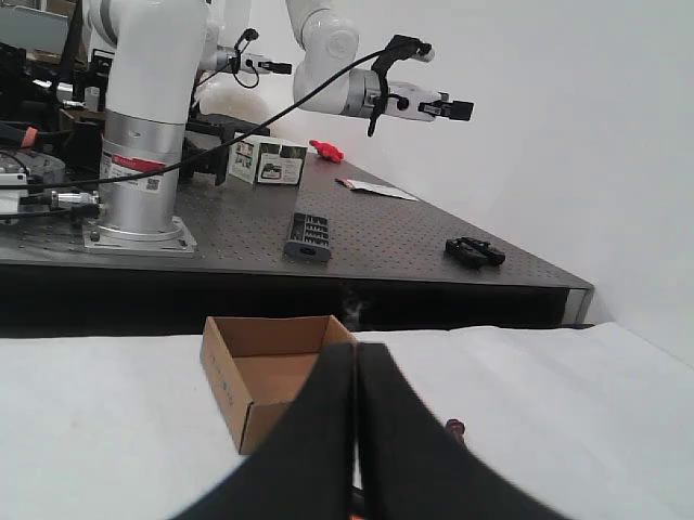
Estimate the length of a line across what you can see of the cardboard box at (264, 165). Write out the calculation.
Actual size: about 10.2 cm
Edges: (262, 183), (270, 137)
Size in pixels = sqrt((270 - 262)^2 + (183 - 137)^2) = 47 px
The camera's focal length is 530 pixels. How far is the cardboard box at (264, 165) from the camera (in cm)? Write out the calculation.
Depth = focal length * actual size / size in pixels = 530 * 10.2 / 47 = 115.0 cm
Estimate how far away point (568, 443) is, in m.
0.566
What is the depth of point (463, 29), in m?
1.291
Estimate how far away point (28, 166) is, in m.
0.677
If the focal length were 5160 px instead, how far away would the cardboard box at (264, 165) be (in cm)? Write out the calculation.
Depth = focal length * actual size / size in pixels = 5160 * 10.2 / 47 = 1119.8 cm
